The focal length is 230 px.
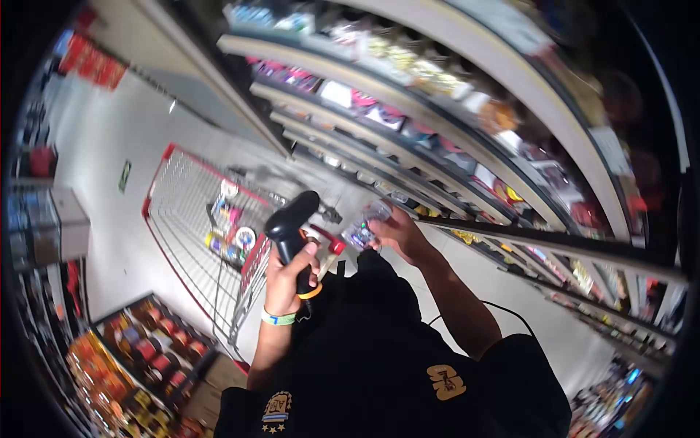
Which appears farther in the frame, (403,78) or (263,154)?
(263,154)

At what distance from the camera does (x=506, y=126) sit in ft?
0.955

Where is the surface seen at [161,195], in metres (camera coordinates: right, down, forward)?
(-0.880, -0.125, 0.738)

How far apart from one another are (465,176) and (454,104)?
299mm

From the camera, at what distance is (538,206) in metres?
0.376

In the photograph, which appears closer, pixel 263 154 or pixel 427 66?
pixel 427 66

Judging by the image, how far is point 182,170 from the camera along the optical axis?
0.808 m

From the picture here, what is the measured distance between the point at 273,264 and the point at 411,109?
0.339m

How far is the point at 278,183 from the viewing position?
1.347 meters

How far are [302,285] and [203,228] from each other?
89.1 cm

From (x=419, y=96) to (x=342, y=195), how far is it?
111.8cm

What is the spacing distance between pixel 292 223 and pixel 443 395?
305mm

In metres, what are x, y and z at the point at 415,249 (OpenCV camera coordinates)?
(0.101, 0.044, 0.367)

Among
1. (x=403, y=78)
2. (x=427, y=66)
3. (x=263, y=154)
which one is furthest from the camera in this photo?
(x=263, y=154)

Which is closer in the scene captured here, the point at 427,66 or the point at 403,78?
the point at 427,66

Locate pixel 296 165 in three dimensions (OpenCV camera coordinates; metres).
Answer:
(-0.368, -0.361, 1.347)

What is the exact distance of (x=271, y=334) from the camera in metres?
0.322

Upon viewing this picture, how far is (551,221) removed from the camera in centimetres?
38.7

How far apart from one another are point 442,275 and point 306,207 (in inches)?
10.15

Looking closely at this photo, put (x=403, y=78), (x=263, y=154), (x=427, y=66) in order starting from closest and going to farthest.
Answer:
(x=427, y=66) < (x=403, y=78) < (x=263, y=154)

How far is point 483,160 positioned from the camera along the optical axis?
361 millimetres

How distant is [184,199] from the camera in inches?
34.76

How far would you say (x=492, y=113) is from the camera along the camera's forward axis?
0.912ft
